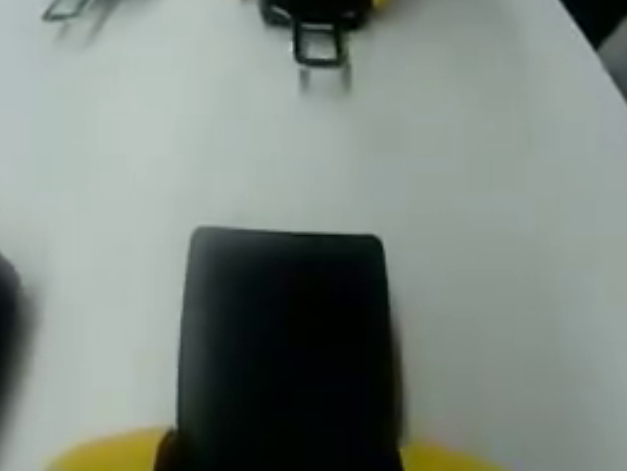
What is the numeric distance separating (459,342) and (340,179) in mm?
68

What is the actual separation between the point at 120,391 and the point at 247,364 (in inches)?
1.89

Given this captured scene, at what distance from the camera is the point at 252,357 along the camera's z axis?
4.15 inches

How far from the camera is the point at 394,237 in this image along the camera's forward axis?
0.164 m

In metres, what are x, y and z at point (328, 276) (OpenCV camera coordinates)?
(0.003, 0.009, 0.114)

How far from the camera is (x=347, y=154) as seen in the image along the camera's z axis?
7.17 inches

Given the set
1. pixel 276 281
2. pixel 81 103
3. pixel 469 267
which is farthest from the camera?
pixel 81 103

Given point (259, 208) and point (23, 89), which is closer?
point (259, 208)

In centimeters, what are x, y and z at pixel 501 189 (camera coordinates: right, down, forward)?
(6.9, -1.6, 18.0)

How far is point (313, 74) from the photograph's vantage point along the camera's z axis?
0.206 metres

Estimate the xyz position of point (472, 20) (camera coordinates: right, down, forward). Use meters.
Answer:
(0.084, -0.109, 0.242)

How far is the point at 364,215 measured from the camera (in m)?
0.168

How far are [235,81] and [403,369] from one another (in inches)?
5.09

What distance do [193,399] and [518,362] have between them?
95mm

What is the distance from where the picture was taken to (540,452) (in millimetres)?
128

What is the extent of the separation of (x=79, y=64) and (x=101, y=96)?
0.090 ft

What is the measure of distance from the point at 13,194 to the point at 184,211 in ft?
0.212

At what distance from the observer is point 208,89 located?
0.196 m

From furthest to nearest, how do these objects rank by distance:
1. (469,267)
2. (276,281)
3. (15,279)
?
(469,267) > (15,279) > (276,281)

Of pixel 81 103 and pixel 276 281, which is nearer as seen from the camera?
pixel 276 281

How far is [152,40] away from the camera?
0.212 metres

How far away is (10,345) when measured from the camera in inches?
5.18

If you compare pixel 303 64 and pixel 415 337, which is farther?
pixel 303 64
